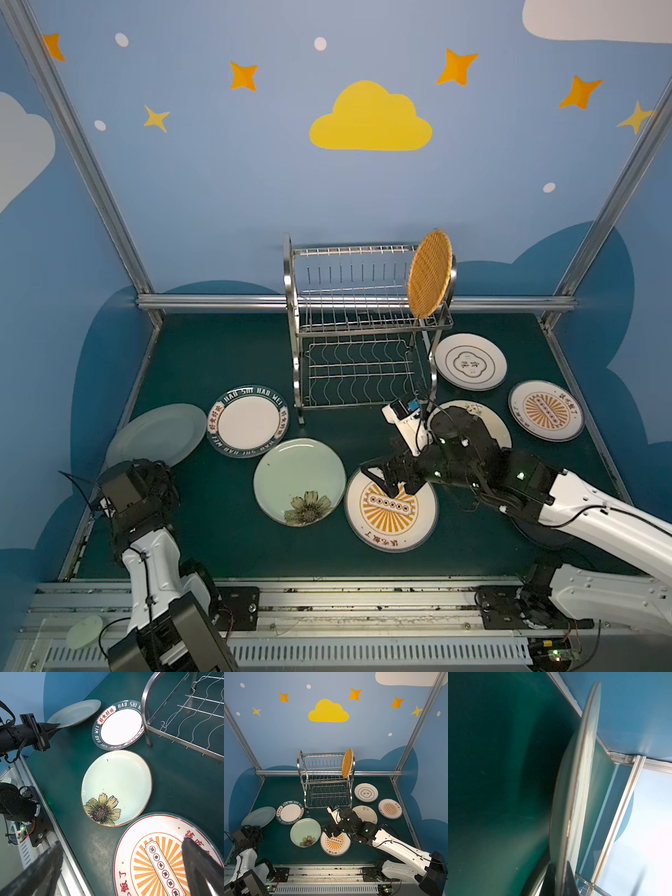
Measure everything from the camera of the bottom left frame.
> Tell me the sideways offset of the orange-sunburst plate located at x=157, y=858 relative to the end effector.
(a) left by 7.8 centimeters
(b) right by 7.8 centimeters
b
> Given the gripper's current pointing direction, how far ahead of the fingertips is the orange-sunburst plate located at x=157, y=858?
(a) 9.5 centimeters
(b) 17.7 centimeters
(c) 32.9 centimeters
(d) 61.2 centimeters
a
